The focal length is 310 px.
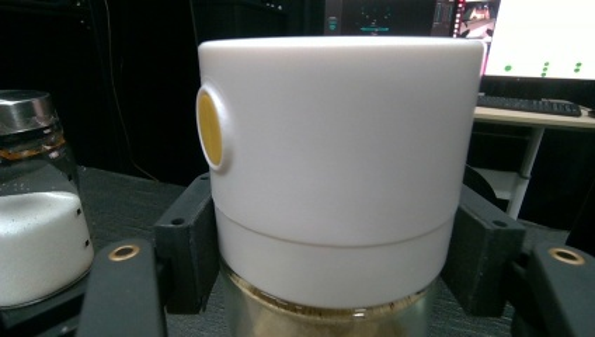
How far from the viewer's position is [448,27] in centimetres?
163.7

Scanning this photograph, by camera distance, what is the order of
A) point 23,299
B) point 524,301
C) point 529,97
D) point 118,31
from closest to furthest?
point 524,301, point 23,299, point 118,31, point 529,97

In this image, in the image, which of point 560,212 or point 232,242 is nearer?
point 232,242

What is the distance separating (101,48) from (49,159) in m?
1.24

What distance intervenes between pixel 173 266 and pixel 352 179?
0.148 feet

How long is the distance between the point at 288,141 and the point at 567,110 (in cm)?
149.8

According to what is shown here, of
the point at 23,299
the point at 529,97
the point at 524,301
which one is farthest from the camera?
the point at 529,97

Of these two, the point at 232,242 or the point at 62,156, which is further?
the point at 62,156

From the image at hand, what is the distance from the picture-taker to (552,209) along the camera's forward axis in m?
1.67

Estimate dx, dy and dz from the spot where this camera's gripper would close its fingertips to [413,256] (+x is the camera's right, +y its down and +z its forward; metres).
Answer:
(0.013, 0.010, -0.054)

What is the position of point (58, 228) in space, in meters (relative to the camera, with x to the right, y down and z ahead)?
(-0.120, 0.030, 0.152)

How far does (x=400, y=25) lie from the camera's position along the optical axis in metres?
1.71

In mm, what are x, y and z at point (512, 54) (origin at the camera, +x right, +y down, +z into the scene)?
(1073, -569, 1506)

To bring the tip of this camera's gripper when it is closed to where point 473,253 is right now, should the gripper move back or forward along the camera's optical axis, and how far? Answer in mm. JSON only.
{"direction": "back", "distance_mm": 44}

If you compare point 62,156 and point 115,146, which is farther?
point 115,146

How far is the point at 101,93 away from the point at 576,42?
2.04 metres

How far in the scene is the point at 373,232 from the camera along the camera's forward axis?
0.174ft

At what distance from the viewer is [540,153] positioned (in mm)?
1558

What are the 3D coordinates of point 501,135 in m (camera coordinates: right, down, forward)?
(0.996, -0.160, 1.477)

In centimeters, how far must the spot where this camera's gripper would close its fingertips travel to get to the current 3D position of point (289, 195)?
6.2

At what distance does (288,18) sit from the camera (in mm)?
2099

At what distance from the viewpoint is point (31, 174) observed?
0.14 meters

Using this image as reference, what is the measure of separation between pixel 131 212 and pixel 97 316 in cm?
22.6

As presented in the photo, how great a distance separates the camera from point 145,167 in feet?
4.55

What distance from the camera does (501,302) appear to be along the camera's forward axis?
0.07m

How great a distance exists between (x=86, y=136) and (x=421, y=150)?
1450 mm

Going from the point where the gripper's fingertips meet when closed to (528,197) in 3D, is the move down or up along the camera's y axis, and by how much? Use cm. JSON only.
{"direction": "down", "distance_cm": 15.0}
